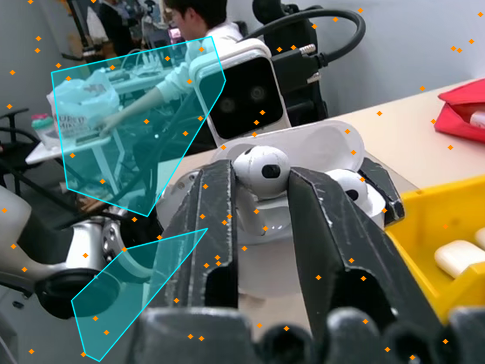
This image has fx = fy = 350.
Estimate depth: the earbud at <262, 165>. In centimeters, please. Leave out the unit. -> 10
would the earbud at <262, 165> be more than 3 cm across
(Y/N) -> N
